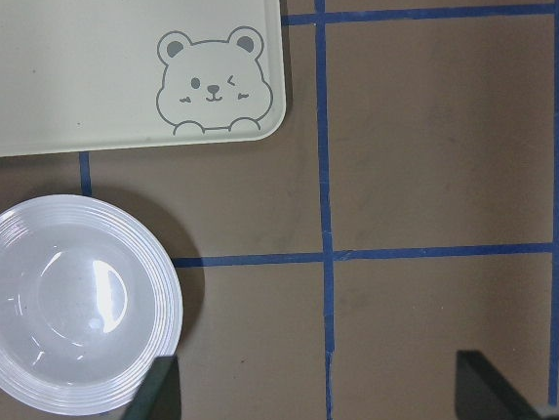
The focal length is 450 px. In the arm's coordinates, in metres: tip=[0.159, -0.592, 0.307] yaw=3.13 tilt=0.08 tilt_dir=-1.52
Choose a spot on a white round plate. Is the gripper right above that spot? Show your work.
White round plate: pixel (69, 301)
Where the gripper would land: (295, 245)
Gap right in the picture ≈ -0.237 m
Gap up in the picture ≈ -0.053 m
Picture right, in the arm's axes = (cos(yaw), sin(yaw)) = (cos(3.13), sin(3.13)) = (-1.000, 0.012)
Picture up, in the arm's axes = (-sin(yaw), cos(yaw)) = (-0.012, -1.000)
Move = gap right × picture right + gap up × picture up = -0.237 × (-1.000, 0.012) + (-0.053) × (-0.012, -1.000) = (0.238, 0.050) m
New position = tip + move = (0.159, -0.592) + (0.238, 0.050) = (0.397, -0.542) m
Distance to move = √(0.238² + 0.050²) = 0.243 m
Lined up (within 0.02 m)? 0.243 ≥ 0.02, so no
